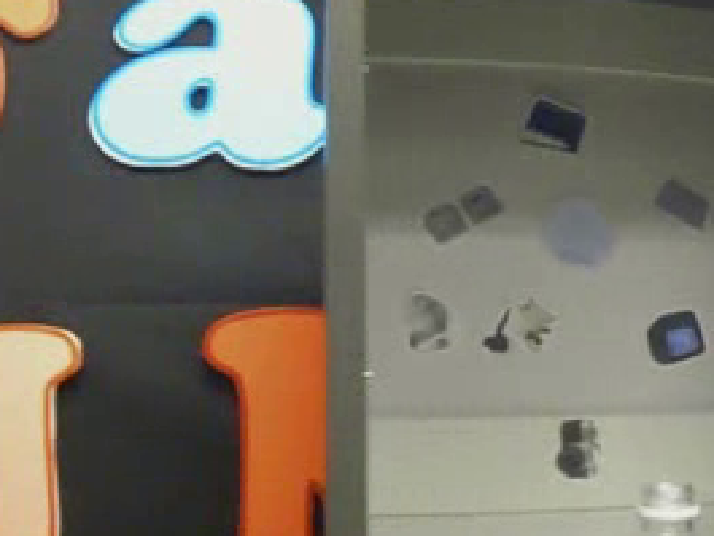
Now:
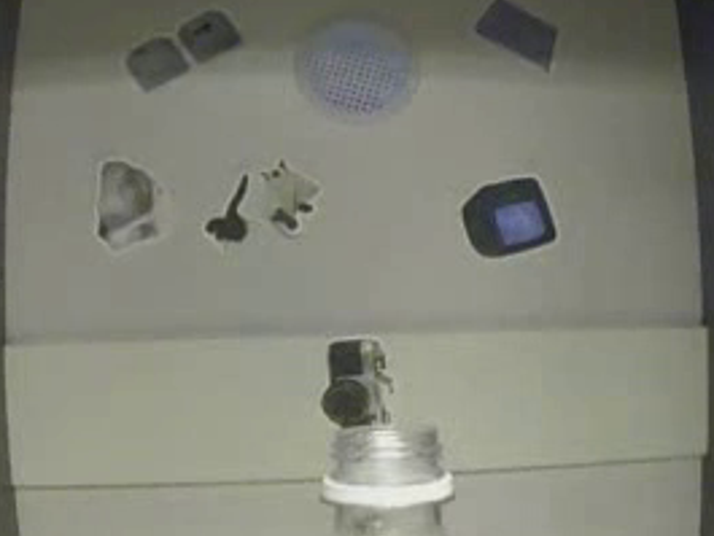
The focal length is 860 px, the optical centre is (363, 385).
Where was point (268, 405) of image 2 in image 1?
[521, 462]
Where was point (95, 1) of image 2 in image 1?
[401, 169]
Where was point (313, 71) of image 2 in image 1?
[550, 234]
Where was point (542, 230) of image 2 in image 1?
[696, 345]
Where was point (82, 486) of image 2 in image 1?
[398, 515]
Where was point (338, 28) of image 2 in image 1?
[566, 203]
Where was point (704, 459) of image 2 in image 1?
out of view
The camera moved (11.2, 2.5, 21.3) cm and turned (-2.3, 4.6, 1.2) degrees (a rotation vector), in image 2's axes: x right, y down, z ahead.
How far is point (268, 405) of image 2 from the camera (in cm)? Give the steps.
Match in image 1: (521, 462)
Lens distortion: too large to triangulate
Depth by eye ~ 40.2 cm
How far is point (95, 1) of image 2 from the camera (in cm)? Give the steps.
Match in image 1: (401, 169)
Lens distortion: too large to triangulate
Depth by eye ~ 39.8 cm
